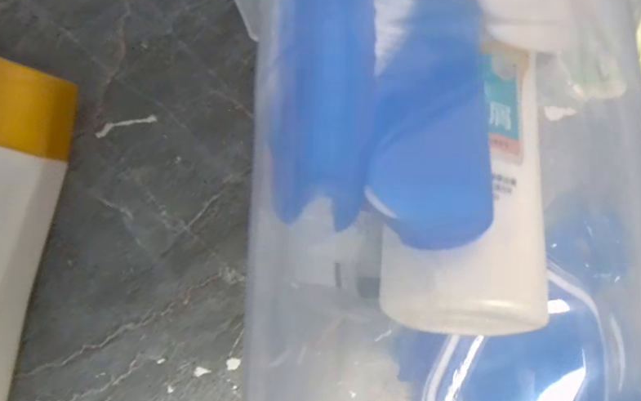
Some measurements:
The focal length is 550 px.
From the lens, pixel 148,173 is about 6.9 in away.
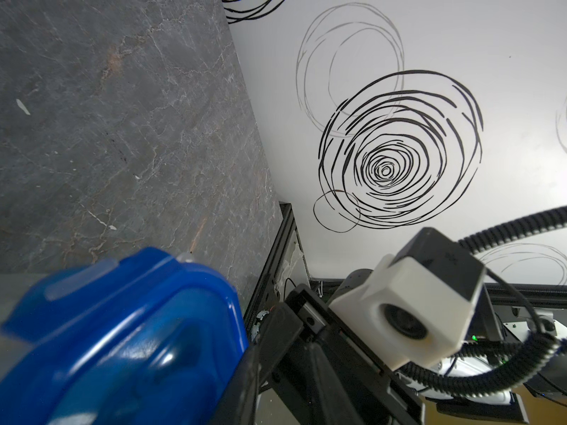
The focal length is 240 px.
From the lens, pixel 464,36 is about 14.7 in away.
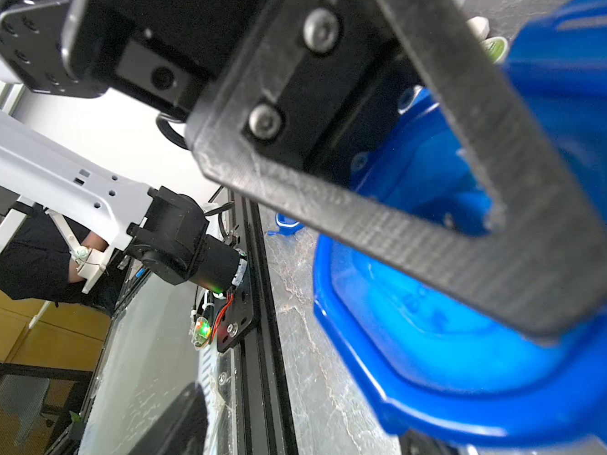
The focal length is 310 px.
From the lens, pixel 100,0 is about 2.3 in away.
